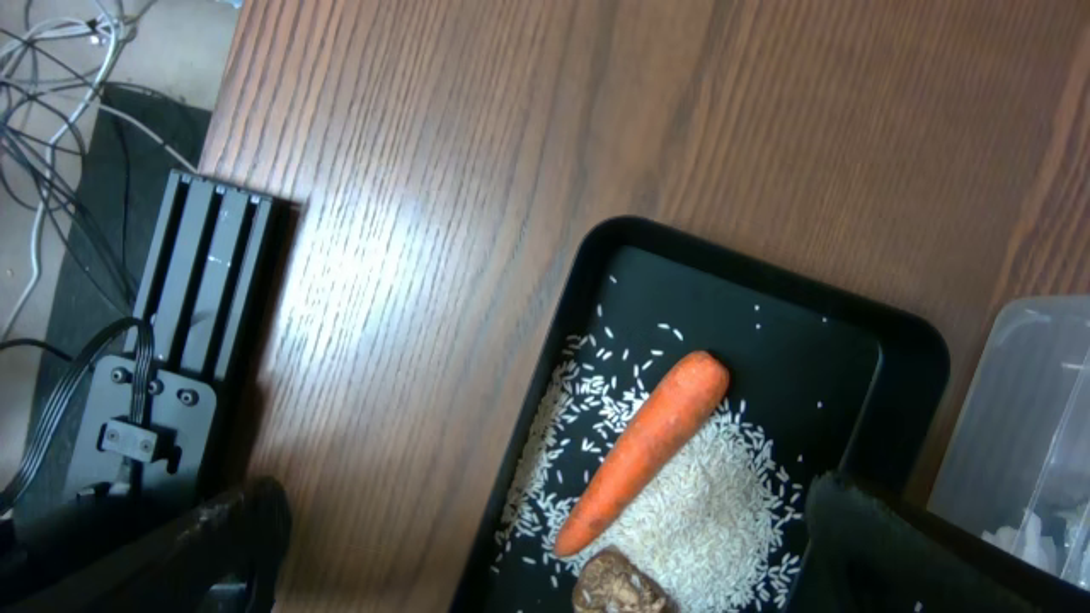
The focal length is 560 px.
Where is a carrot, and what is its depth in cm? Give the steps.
Location: (675, 411)
Edge pixels: (559, 556), (716, 359)
Apparent span = √((716 − 559)² + (556 − 359)²) = 252 px
Physical span ≈ 13.7 cm
Depth = focal length × physical span / apparent span = 560 × 13.7 / 252 = 30.4 cm
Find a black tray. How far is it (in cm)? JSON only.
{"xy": [838, 360], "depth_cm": 29.8}
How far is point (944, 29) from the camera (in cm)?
29.0
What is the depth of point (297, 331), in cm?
31.1
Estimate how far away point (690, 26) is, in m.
0.294
